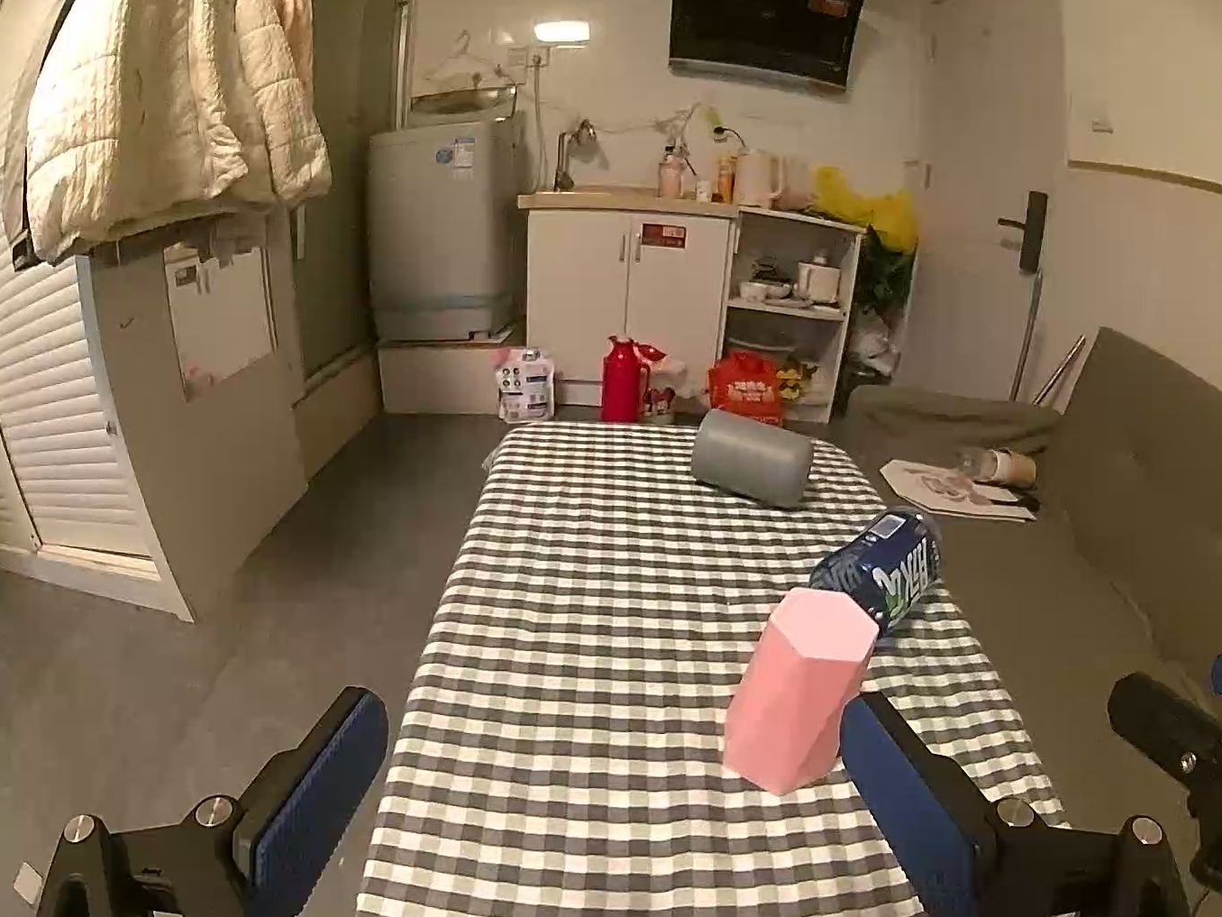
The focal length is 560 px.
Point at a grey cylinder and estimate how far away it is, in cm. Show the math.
Location: (765, 463)
Edges: (695, 440), (807, 476)
Size in the image = √((807 − 695)² + (476 − 440)²) = 118 px
Real size ≈ 10.7 cm
Depth = focal length × real size / size in the image = 560 × 10.7 / 118 = 50.8 cm
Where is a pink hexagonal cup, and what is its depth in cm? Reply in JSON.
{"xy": [805, 670], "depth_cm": 22.5}
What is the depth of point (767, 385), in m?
1.82
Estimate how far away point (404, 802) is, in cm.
24.6
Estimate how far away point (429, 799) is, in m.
0.25
